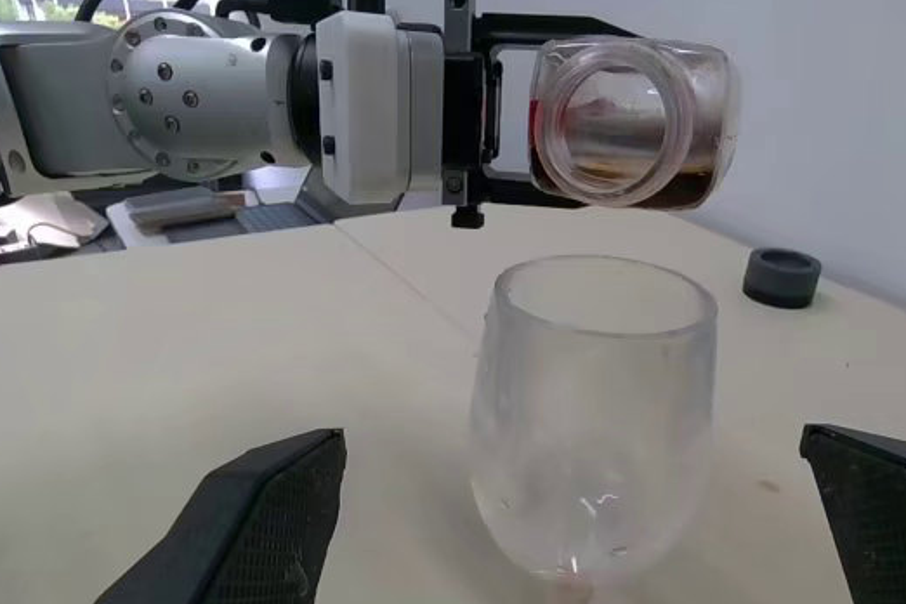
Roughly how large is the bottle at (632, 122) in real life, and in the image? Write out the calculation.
True span ≈ 6.2 cm
Edge pixels: (530, 117), (736, 128)
Span in pixels = √((736 - 530)² + (128 - 117)²) = 206 px
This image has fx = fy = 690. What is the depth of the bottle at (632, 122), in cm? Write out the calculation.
Depth = focal length × true span / span in pixels = 690 × 6.2 / 206 = 20.8 cm
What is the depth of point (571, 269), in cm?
20.3
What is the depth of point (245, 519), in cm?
7.0
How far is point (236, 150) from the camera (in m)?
0.26
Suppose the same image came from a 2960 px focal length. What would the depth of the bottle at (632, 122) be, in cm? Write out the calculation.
Depth = focal length × true span / span in pixels = 2960 × 6.2 / 206 = 89.1 cm
